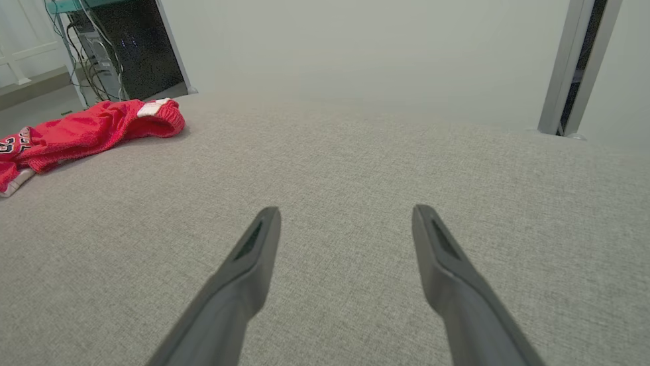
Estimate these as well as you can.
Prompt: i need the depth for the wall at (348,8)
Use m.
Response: 0.659 meters

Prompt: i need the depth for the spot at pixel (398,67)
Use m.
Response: 0.668 meters

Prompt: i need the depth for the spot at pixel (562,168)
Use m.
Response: 0.271 meters

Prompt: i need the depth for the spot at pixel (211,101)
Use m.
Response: 0.540 meters

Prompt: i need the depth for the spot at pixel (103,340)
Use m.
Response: 0.196 meters

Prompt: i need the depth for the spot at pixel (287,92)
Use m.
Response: 0.857 meters

